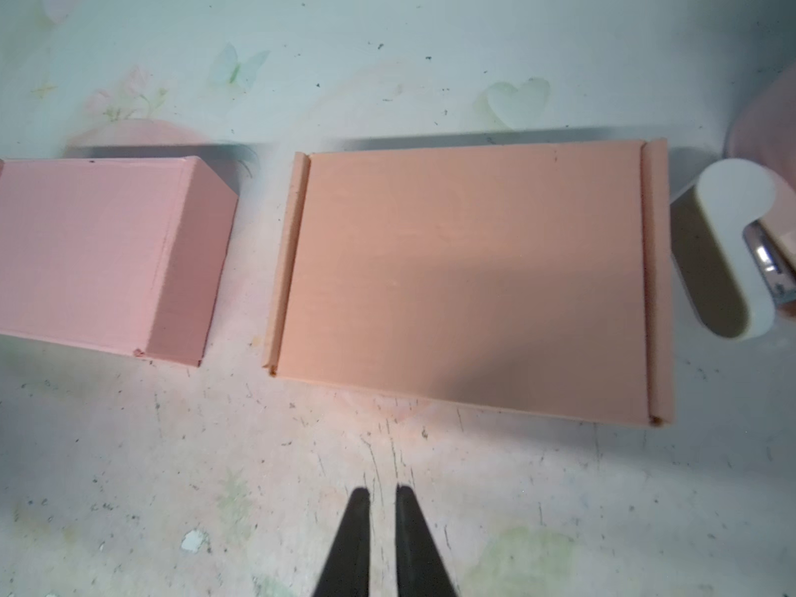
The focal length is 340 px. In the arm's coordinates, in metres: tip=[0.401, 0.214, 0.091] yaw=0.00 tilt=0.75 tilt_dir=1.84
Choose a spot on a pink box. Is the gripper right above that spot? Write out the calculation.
Pink box: pixel (82, 254)
Going straight down, the gripper lands at: (411, 461)
Offset right in the picture ≈ -0.173 m
Offset up in the picture ≈ 0.102 m
Picture right, in the arm's axes = (cos(yaw), sin(yaw)) = (cos(0.00), sin(0.00)) = (1.000, 0.000)
Picture up, in the arm's axes = (-sin(yaw), cos(yaw)) = (0.000, 1.000)
Move = offset right · picture right + offset up · picture up = -0.173 · (1.000, 0.000) + 0.102 · (0.000, 1.000) = (-0.173, 0.102) m
Goal = tip + move = (0.401, 0.214) + (-0.173, 0.102) = (0.228, 0.316) m
Distance to move = √((-0.173)² + 0.102²) = 0.201 m
Lined up (within 0.02 m)? 0.201 ≥ 0.02, so no
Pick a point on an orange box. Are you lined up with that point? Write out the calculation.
Orange box: pixel (470, 279)
Going straight down, the gripper lands at: (411, 461)
Offset right in the picture ≈ 0.033 m
Offset up in the picture ≈ 0.071 m
Picture right, in the arm's axes = (cos(yaw), sin(yaw)) = (cos(0.00), sin(0.00)) = (1.000, 0.000)
Picture up, in the arm's axes = (-sin(yaw), cos(yaw)) = (0.000, 1.000)
Move = offset right · picture right + offset up · picture up = 0.033 · (1.000, 0.000) + 0.071 · (0.000, 1.000) = (0.033, 0.071) m
Goal = tip + move = (0.401, 0.214) + (0.033, 0.071) = (0.434, 0.285) m
Distance to move = √(0.033² + 0.071²) = 0.078 m
Lined up (within 0.02 m)? 0.078 ≥ 0.02, so no
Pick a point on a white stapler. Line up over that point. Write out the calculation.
White stapler: pixel (739, 248)
Going straight down, the gripper lands at: (411, 461)
Offset right in the picture ≈ 0.134 m
Offset up in the picture ≈ 0.080 m
Picture right, in the arm's axes = (cos(yaw), sin(yaw)) = (cos(0.00), sin(0.00)) = (1.000, 0.000)
Picture up, in the arm's axes = (-sin(yaw), cos(yaw)) = (0.000, 1.000)
Move = offset right · picture right + offset up · picture up = 0.134 · (1.000, 0.000) + 0.080 · (0.000, 1.000) = (0.134, 0.080) m
Goal = tip + move = (0.401, 0.214) + (0.134, 0.080) = (0.535, 0.294) m
Distance to move = √(0.134² + 0.080²) = 0.156 m
Lined up already (within 0.02 m)? 0.156 ≥ 0.02, so no
